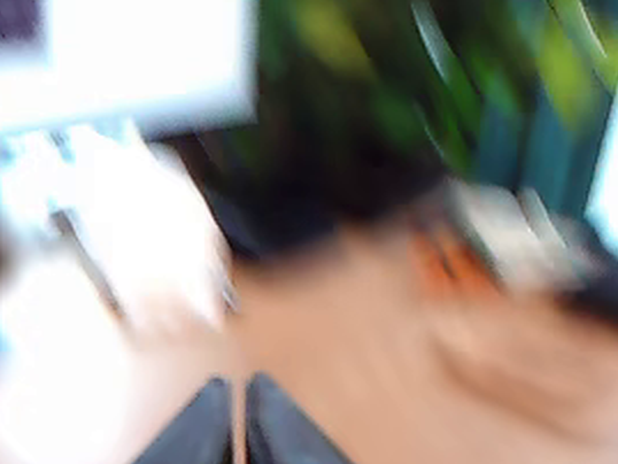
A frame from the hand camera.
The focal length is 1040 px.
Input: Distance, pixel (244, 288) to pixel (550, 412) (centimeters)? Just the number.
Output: 17.3
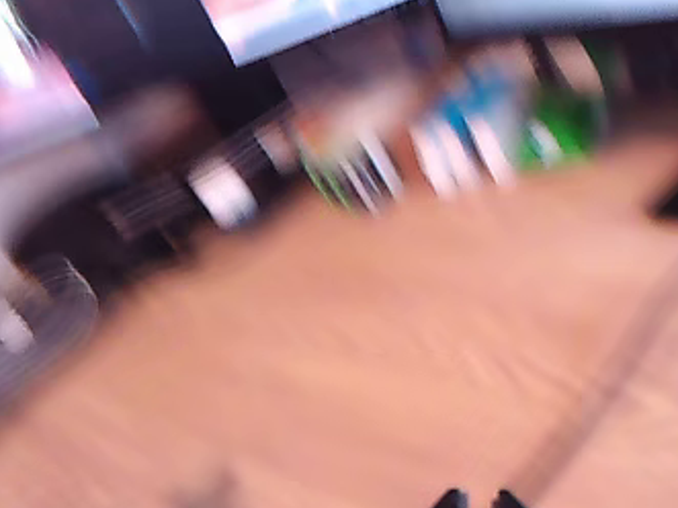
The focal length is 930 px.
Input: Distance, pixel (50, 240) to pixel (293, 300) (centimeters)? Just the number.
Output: 45.4
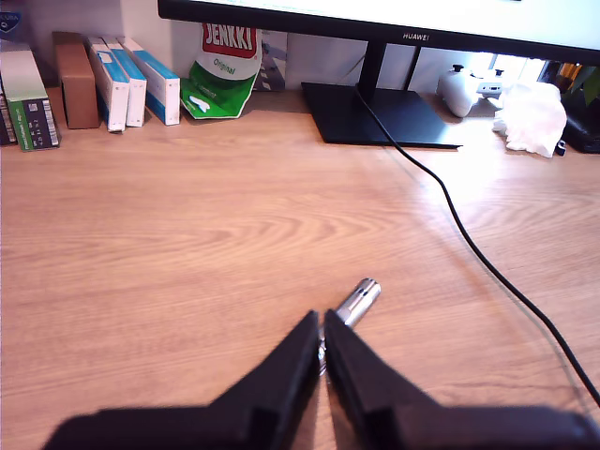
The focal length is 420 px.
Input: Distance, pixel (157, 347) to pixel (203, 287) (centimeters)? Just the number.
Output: 5.4
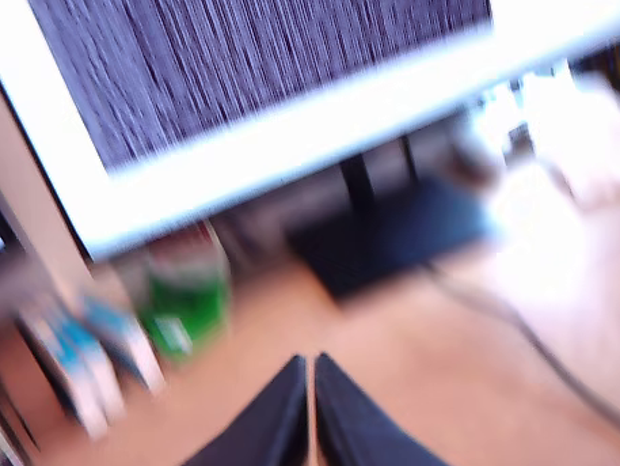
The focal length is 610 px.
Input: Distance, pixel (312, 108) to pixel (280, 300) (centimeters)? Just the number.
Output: 19.6
